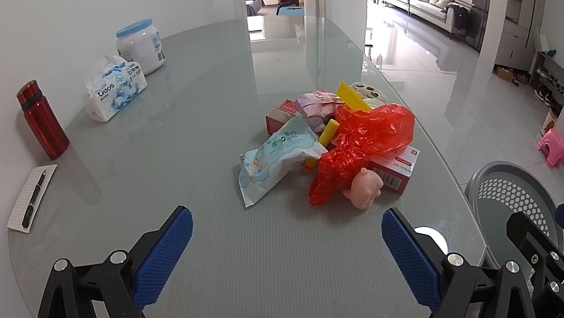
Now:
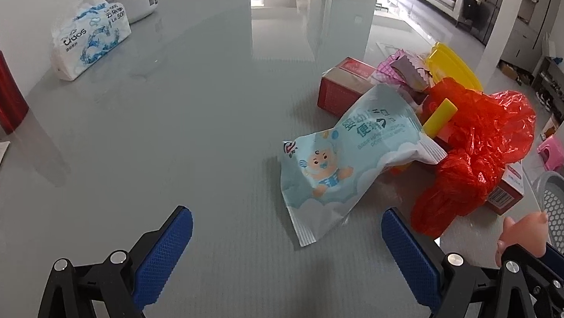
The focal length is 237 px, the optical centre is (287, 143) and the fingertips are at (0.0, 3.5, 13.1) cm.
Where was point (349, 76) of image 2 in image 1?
[282, 113]
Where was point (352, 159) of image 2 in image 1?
[267, 159]
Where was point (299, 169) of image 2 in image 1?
[245, 167]
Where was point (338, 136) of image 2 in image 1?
[263, 148]
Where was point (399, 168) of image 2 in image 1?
[307, 165]
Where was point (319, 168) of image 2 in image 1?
[255, 166]
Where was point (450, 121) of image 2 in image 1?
[336, 132]
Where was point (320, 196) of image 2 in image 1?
[252, 179]
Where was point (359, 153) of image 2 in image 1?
[270, 156]
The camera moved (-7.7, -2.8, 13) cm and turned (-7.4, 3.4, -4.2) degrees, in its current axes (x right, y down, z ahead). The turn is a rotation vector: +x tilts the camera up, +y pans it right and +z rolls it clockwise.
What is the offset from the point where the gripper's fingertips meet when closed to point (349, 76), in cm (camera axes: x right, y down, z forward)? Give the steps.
Same point in image 1: (282, 113)
Lens distortion: small
Corrected for the turn = (282, 113) rotated by (7.4, -3.4, 4.2) degrees = (271, 80)
Shift in x = 271 - 349 = -78 px
Pixels from centre = 271 - 287 = -16 px
Depth = (focal length · move right - pixels from centre · move ahead) / shift = (237 · (-7.7) - (-16) · 13) / (-78) = (-1824.9 - (-208)) / (-78) = -1616.9 / (-78) = 20.7 cm
Right of the camera ≈ 5.7 cm
Down from the camera ≈ -6.1 cm
Offset = (right, down, depth) - fingertips = (5.7, -6.1, 20.7) - (0.0, 3.5, 13.1) = (5.7, -9.6, 7.6) cm
Between the fingers? no
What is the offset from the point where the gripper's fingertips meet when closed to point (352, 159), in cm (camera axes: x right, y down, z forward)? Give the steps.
Same point in image 1: (267, 159)
Lens distortion: small
Corrected for the turn = (267, 159) rotated by (7.4, -3.4, 4.2) degrees = (253, 126)
Shift in x = 253 - 352 = -99 px
Pixels from centre = 253 - 287 = -34 px
Depth = (focal length · move right - pixels from centre · move ahead) / shift = (237 · (-7.7) - (-34) · 13) / (-99) = (-1824.9 - (-442)) / (-99) = -1382.9 / (-99) = 14.0 cm
Right of the camera ≈ 4.0 cm
Down from the camera ≈ 1.0 cm
Offset = (right, down, depth) - fingertips = (4.0, 1.0, 14.0) - (0.0, 3.5, 13.1) = (4.0, -2.5, 0.9) cm
Between the fingers? no
